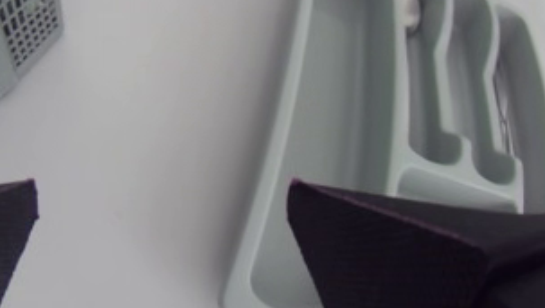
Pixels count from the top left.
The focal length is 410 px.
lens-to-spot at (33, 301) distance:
20.3cm.
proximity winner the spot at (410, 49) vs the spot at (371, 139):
The spot at (371, 139).
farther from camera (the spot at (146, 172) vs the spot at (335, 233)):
The spot at (146, 172).
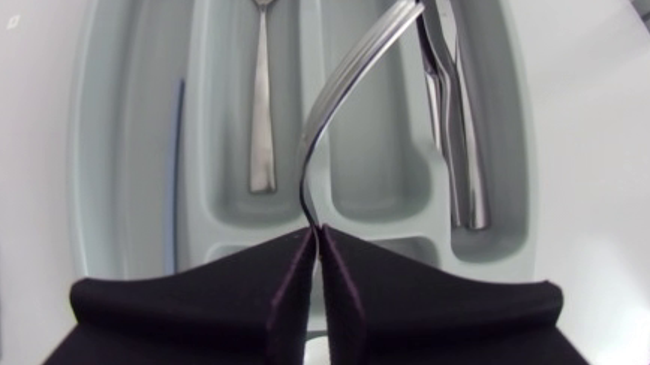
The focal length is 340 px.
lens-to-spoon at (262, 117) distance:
21.6cm.
